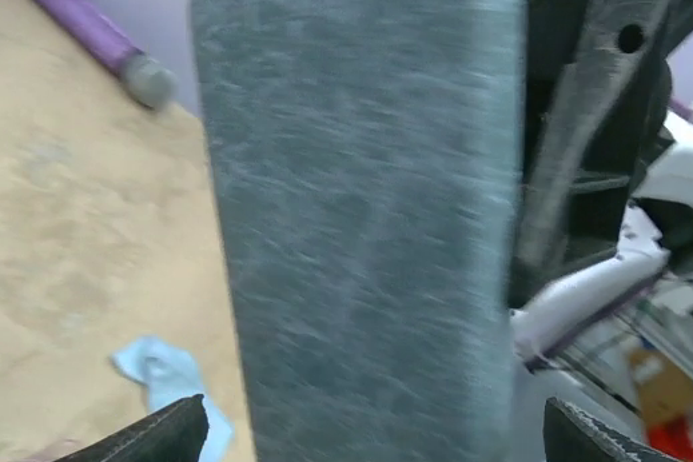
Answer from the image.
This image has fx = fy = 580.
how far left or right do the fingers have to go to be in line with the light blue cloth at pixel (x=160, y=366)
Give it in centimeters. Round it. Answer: 19 cm to the left
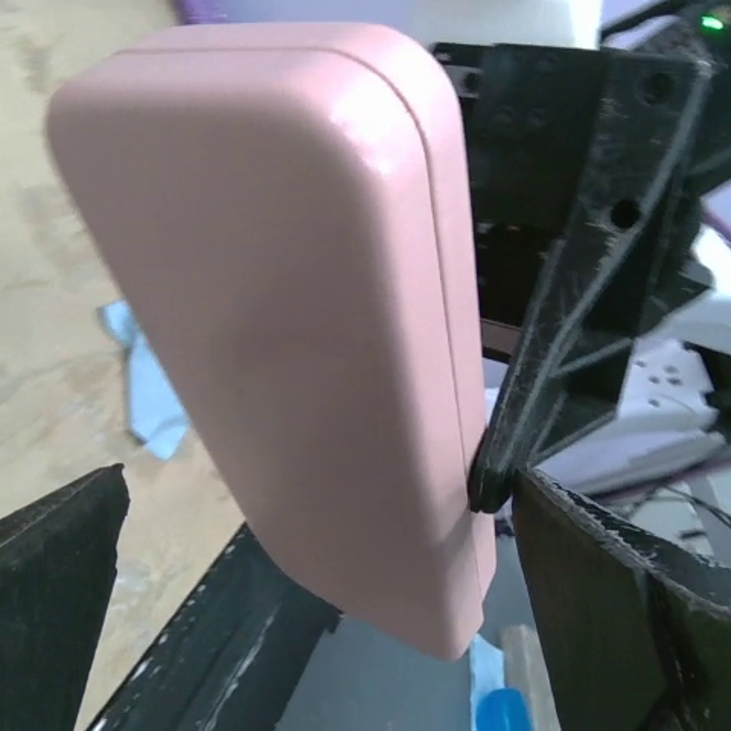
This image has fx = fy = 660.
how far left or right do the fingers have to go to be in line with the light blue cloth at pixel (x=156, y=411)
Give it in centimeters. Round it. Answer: 14 cm to the left
